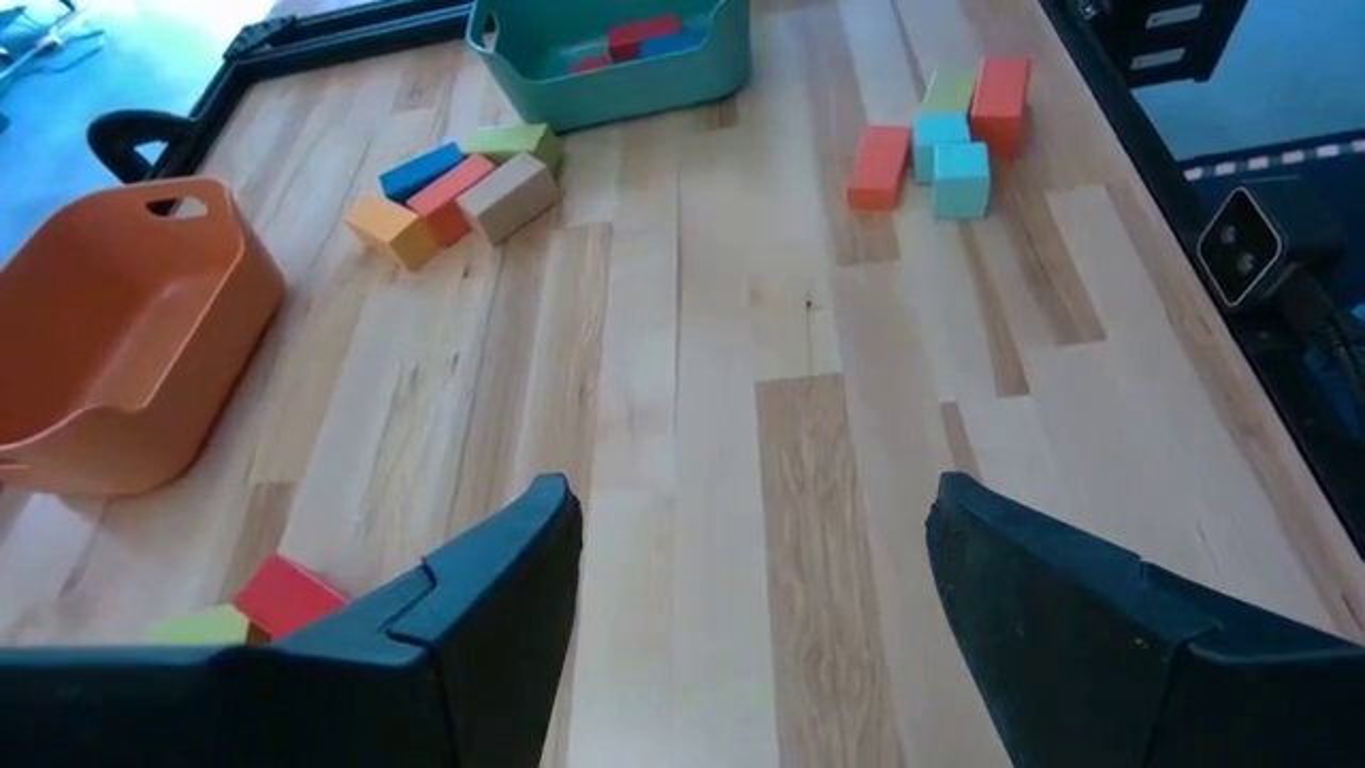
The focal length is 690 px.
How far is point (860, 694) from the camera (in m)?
0.280
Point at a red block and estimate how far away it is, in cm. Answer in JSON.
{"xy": [286, 598], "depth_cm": 32.4}
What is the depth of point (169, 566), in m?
0.381
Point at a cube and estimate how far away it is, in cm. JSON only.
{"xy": [941, 129], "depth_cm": 41.7}
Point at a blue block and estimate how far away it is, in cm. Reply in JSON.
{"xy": [423, 169], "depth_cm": 49.7}
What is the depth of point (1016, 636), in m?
0.081
